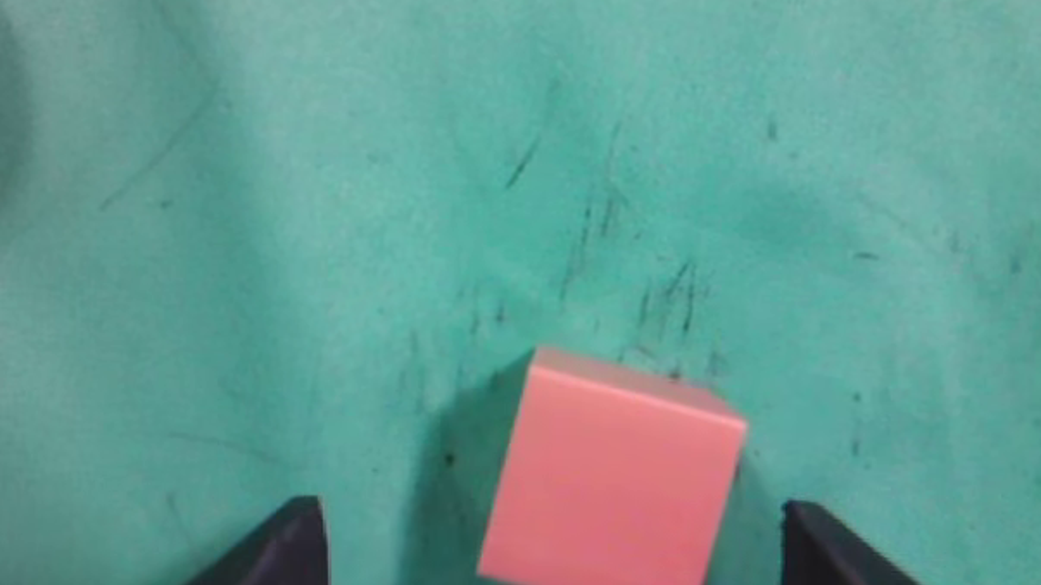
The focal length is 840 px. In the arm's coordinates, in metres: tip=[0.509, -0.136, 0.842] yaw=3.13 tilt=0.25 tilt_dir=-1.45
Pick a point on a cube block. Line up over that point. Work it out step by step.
Cube block: pixel (611, 487)
Where the gripper would land: (548, 500)
Error right in the picture ≈ 0.009 m
Error up in the picture ≈ 0.003 m
Picture right, in the arm's axes = (cos(yaw), sin(yaw)) = (cos(3.13), sin(3.13)) = (-1.000, 0.012)
Picture up, in the arm's axes = (-sin(yaw), cos(yaw)) = (-0.012, -1.000)
Move = error right × picture right + error up × picture up = 0.009 × (-1.000, 0.012) + 0.003 × (-0.012, -1.000) = (-0.009, -0.003) m
New position = tip + move = (0.509, -0.136) + (-0.009, -0.003) = (0.500, -0.139) m
Distance to move = √((-0.009)² + (-0.003)²) = 0.009 m
Lined up already (within 0.02 m)? 0.009 < 0.02, so yes
